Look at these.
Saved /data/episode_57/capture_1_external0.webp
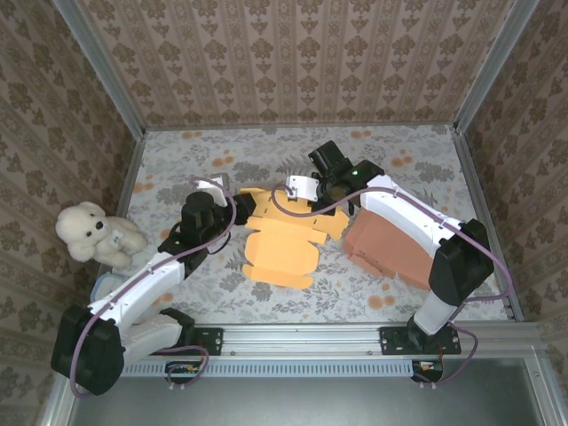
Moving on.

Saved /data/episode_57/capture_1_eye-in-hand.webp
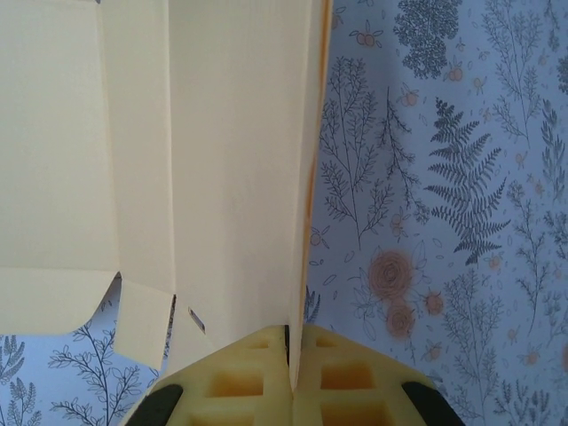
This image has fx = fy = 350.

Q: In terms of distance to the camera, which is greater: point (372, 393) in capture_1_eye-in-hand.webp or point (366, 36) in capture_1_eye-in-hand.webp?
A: Point (366, 36) in capture_1_eye-in-hand.webp.
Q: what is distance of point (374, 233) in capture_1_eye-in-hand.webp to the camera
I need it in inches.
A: Around 11.4 in.
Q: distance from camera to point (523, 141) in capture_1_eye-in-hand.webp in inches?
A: Around 13.7 in.
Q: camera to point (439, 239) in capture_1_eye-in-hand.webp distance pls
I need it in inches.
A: Around 12.4 in.
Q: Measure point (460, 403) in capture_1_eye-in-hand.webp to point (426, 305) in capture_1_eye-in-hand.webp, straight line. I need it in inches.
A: Around 4.3 in.
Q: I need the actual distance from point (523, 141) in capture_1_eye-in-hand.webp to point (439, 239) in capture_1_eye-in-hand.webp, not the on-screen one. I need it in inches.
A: Around 5.7 in.
